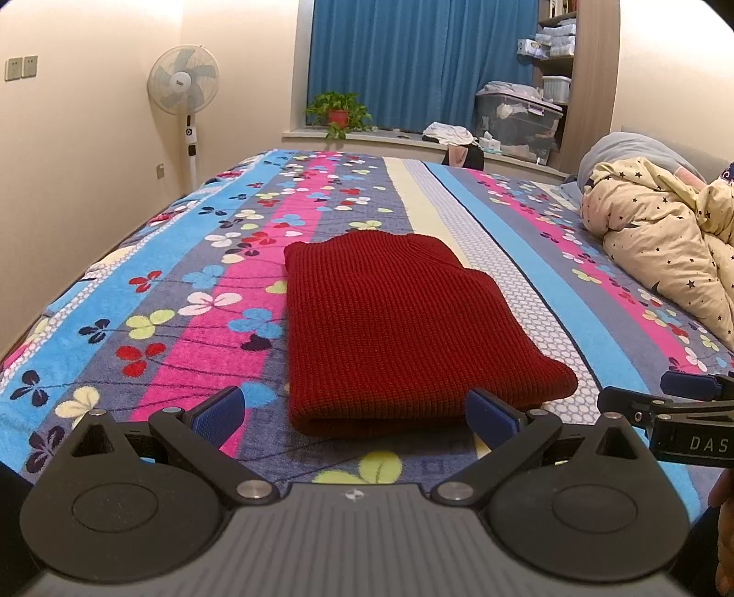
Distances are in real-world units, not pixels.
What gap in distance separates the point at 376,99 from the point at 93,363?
2675 millimetres

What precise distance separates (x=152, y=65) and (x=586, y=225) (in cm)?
228.2

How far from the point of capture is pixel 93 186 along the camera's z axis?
119.9cm

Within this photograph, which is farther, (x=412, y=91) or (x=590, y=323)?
(x=412, y=91)

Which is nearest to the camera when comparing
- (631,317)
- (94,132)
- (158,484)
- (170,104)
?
(158,484)

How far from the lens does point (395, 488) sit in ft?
0.20

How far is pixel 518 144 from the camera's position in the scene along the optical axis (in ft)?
6.50

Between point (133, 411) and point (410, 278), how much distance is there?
1.034ft

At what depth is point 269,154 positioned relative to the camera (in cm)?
139.5

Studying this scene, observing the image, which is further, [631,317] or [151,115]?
[151,115]

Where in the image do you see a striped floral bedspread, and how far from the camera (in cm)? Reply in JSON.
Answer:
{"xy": [138, 294], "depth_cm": 42.6}

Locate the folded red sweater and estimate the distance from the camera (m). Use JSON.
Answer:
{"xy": [395, 331], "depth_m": 0.299}

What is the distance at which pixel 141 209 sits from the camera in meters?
1.65

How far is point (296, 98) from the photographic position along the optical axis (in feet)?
6.38

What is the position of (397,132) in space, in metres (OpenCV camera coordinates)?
(0.299, -1.300, 2.299)

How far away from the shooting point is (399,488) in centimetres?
6.1

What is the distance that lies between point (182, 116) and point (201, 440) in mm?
2223

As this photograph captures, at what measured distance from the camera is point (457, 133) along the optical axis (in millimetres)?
2016

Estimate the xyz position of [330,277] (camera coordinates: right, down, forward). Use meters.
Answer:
(-0.029, -0.032, 0.367)
